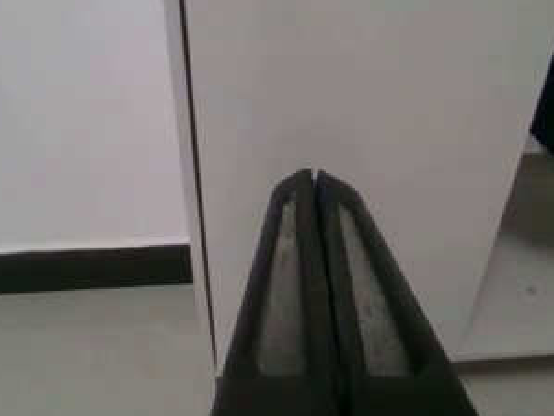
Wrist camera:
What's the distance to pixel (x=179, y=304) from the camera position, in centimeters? ~86.9 centimeters
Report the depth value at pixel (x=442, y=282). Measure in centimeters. ~57.6 centimeters
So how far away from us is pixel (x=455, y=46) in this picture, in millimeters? ~419 millimeters
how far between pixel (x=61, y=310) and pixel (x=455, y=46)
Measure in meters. ~0.669 meters
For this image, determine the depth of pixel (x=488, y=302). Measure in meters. ~0.720 meters
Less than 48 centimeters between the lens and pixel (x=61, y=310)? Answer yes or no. no
